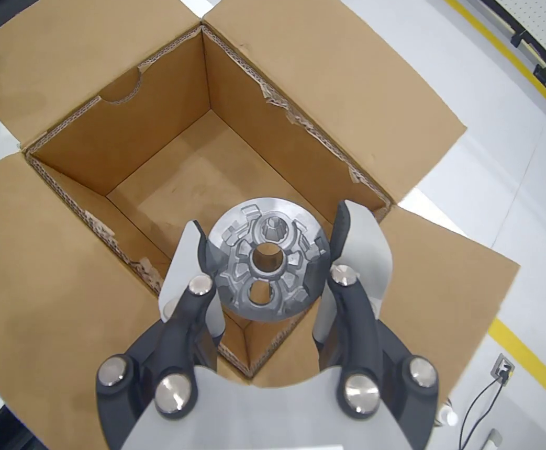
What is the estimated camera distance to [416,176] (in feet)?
0.888

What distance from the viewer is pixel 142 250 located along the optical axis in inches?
11.83

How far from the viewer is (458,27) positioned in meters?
1.436

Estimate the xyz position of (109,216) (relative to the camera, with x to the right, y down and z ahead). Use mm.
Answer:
(-196, -6, 302)

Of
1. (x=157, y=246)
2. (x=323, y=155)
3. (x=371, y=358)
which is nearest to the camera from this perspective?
(x=371, y=358)

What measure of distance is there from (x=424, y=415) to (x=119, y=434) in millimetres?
75

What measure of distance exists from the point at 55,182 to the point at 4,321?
0.124m

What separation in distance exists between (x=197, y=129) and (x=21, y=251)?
0.280 metres

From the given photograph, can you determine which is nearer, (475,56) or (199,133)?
(199,133)

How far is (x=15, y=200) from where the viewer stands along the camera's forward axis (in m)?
0.216

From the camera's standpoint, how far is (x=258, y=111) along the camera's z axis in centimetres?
32.2

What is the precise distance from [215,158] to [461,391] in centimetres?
137.9

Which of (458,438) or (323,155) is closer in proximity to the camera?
(323,155)

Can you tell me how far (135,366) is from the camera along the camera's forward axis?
0.074 meters

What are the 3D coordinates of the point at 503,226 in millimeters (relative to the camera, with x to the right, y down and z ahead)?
(1215, 20, 1261)

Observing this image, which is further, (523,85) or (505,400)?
(523,85)

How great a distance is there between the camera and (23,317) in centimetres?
19.5

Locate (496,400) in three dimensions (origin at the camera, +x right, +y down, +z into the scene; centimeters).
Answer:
(101.0, 79.9, 108.0)

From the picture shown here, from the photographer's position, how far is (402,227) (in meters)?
0.263

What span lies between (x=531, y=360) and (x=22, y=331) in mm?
1860

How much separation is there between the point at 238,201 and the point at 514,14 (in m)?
2.327

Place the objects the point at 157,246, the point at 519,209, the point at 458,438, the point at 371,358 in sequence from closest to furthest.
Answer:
the point at 371,358 → the point at 157,246 → the point at 458,438 → the point at 519,209

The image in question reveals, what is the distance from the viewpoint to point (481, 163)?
4.257 feet
